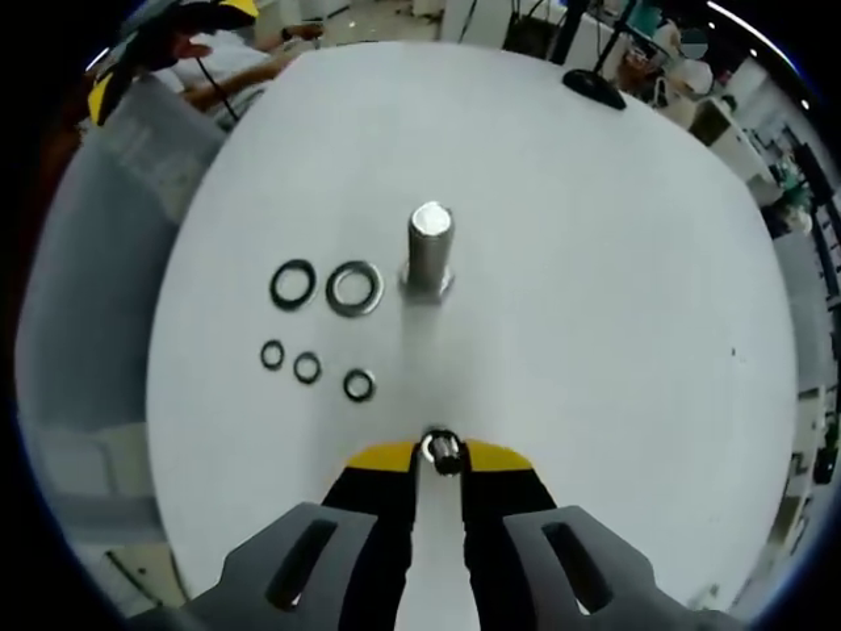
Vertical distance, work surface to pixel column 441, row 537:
0mm
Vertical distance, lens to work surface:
155mm
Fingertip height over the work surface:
19mm
